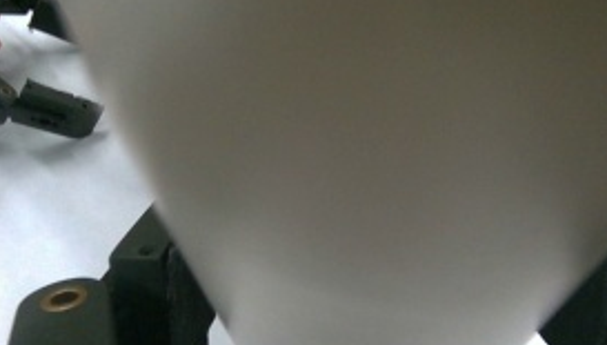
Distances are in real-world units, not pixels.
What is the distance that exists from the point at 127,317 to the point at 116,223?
0.583 ft

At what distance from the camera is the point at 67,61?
32.4 centimetres

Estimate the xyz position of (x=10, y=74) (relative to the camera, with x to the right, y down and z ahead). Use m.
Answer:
(-0.189, -0.063, 0.319)

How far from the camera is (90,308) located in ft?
0.213

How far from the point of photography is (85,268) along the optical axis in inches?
8.84

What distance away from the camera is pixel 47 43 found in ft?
1.108

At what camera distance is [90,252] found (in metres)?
0.229

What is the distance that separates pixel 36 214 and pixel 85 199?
0.024 meters

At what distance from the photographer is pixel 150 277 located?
72mm

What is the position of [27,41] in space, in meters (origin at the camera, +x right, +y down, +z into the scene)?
(-0.190, -0.091, 0.341)

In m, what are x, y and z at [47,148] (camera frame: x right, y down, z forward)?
(-0.142, -0.014, 0.275)

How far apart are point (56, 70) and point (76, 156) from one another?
0.085 meters

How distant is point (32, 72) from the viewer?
318 mm

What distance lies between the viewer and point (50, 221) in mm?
243

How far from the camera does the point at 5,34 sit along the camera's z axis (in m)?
0.347
